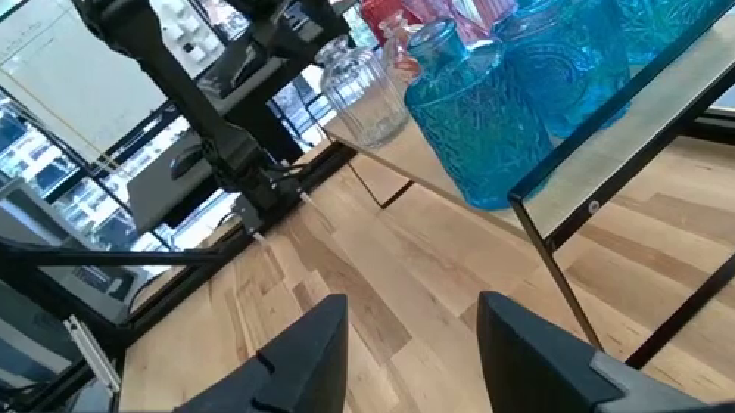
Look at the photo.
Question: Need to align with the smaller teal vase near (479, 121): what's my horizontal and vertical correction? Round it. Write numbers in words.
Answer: right: five centimetres; up: two centimetres

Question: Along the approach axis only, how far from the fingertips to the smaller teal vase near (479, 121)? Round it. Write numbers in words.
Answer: seventeen centimetres

